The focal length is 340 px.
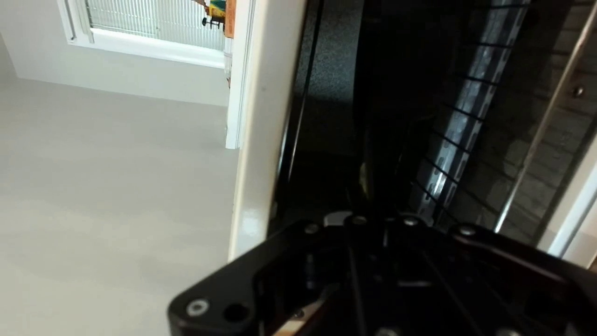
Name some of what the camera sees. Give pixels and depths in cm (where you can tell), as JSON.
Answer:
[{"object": "slim metallic rod", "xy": [536, 140], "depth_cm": 21.7}, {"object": "thin dark wire rack", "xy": [466, 112]}]

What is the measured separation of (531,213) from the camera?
0.215 m

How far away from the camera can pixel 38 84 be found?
2.118 metres

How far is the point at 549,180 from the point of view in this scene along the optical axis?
206 millimetres

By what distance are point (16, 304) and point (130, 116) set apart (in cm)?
113.0

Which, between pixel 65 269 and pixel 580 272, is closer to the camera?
pixel 580 272

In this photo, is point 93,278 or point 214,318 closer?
point 214,318

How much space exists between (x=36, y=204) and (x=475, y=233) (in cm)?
196.9

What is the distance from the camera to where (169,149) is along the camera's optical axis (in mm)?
1943

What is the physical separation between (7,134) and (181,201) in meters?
1.026

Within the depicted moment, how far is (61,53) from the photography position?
6.651 ft

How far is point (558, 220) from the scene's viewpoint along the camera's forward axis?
178mm

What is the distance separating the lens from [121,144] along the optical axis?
190.5 cm

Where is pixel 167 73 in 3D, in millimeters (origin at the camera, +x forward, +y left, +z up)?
(2137, 837, 595)

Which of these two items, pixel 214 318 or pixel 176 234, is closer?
pixel 214 318

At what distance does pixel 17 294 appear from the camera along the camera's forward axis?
4.417 ft

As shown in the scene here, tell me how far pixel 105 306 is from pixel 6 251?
0.507m

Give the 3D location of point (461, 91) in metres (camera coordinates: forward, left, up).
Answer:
(0.270, -0.126, 0.061)
